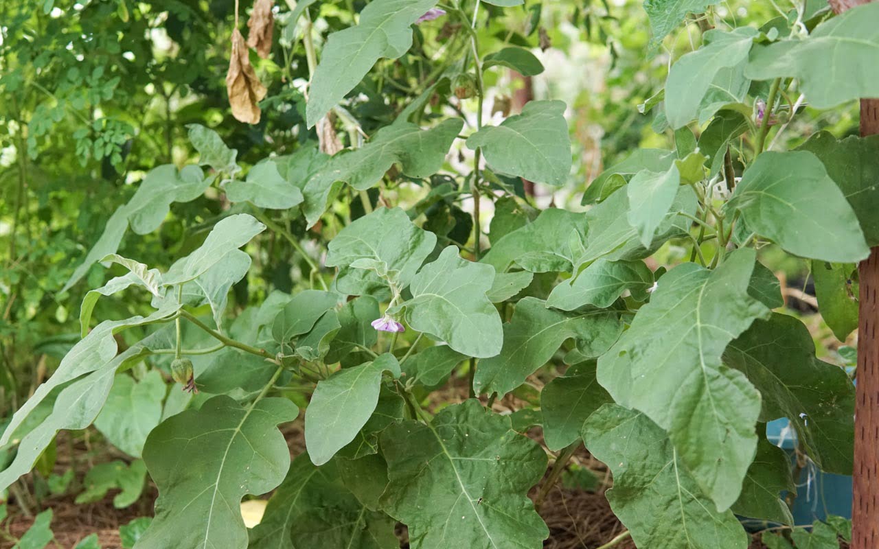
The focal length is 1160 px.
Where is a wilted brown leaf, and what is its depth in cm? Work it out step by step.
Pixel: (242, 82)
Endpoints: (235, 29), (248, 123)
Size in the image = √((248 - 235)² + (123 - 29)²) = 95 px
Real size ≈ 11.7 cm
Distance = focal length × real size / size in the image = 1160 × 11.7 / 95 = 142.9 cm
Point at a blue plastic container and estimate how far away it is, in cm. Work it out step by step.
Pixel: (809, 485)
Endpoints: (770, 422), (828, 515)
Size in the image = √((828 - 770)² + (515 - 422)²) = 110 px
Real size ≈ 13.5 cm
Distance = focal length × real size / size in the image = 1160 × 13.5 / 110 = 142.4 cm
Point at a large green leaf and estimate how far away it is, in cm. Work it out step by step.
Pixel: (693, 370)
Endpoints: (683, 264), (718, 508)
Size in the image = √((718 - 683)² + (508 - 264)²) = 246 px
Real size ≈ 20.0 cm
Distance = focal length × real size / size in the image = 1160 × 20.0 / 246 = 94.3 cm
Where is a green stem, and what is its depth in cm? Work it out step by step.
Pixel: (225, 338)
Endpoints: (180, 314), (273, 361)
Size in the image = √((273 - 180)² + (361 - 314)²) = 104 px
Real size ≈ 10.2 cm
Distance = focal length × real size / size in the image = 1160 × 10.2 / 104 = 113.8 cm
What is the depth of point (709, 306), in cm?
95.9
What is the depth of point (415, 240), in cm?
118.4
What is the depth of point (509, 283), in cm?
114.3
